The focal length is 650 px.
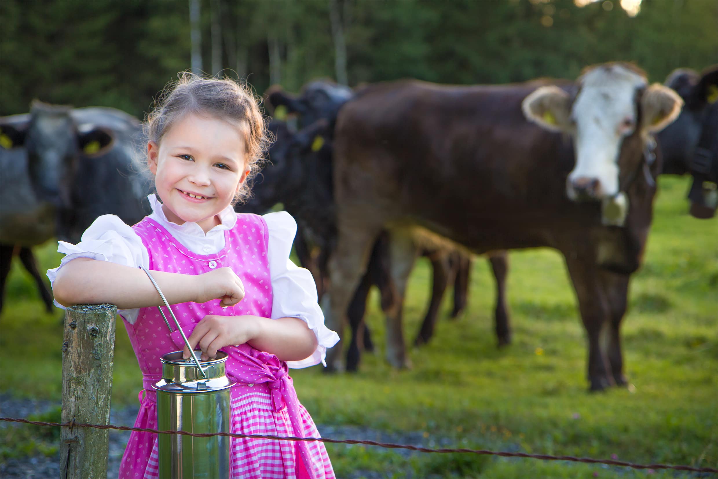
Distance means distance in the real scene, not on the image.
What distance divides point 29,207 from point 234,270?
4.85m

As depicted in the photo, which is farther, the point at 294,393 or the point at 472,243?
the point at 472,243

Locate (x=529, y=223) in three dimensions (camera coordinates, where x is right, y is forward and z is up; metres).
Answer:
(1.20, 4.59, 0.12)

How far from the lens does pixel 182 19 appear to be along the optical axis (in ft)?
72.5

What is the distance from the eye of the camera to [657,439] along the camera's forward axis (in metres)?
3.40

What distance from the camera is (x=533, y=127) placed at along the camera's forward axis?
4.51 metres

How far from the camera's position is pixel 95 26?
2181cm

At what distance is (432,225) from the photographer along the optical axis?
496 cm

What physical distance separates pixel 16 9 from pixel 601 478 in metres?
22.6

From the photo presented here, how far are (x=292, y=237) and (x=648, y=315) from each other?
20.0ft

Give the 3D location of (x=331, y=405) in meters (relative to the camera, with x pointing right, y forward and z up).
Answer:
(-0.17, 4.06, -1.03)

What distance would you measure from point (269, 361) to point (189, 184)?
1.52 feet

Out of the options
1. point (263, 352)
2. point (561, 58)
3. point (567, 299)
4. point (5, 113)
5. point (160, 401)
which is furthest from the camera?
point (561, 58)

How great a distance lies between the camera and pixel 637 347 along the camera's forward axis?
582 cm

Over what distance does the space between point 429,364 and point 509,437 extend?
201cm

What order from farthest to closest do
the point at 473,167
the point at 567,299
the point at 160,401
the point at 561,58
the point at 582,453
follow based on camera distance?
the point at 561,58
the point at 567,299
the point at 473,167
the point at 582,453
the point at 160,401

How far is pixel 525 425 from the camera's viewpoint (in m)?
3.68

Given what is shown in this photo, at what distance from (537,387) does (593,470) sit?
5.37 ft

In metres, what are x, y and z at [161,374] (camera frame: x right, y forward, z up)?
(-0.45, 1.49, -0.31)

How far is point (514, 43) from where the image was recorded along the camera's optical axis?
86.2ft

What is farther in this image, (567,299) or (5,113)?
(5,113)

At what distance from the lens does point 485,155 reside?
462cm

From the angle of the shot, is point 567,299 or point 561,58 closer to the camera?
point 567,299
